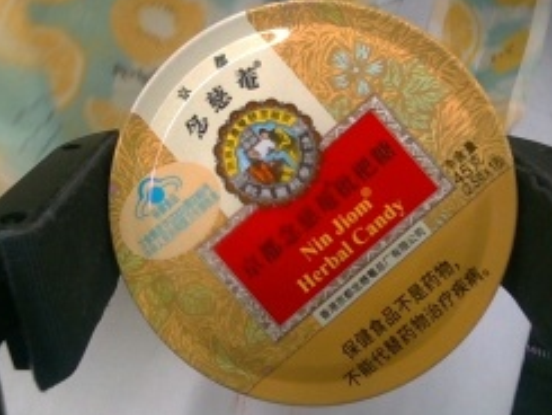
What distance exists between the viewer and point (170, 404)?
0.628 ft

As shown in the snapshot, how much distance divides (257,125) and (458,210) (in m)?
0.034

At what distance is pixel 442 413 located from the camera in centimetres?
20.3

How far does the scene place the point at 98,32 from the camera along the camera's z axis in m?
0.231

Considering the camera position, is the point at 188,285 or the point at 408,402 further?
the point at 408,402

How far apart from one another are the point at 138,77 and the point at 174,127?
16.4 centimetres

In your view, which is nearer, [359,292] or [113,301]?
[359,292]

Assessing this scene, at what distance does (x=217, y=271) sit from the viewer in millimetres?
77

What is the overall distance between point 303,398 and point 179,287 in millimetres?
26

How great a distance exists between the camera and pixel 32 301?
6.5 cm

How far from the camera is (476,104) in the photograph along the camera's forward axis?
76 mm

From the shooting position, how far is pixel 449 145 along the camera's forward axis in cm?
7.6

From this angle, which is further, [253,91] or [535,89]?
[535,89]

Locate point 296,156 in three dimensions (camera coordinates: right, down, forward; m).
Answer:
(0.003, -0.008, 0.076)

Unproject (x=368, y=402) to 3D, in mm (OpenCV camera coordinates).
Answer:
(38, 80, 201)

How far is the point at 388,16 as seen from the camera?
0.076 meters

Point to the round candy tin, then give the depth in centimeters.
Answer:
(312,201), 7.6 centimeters
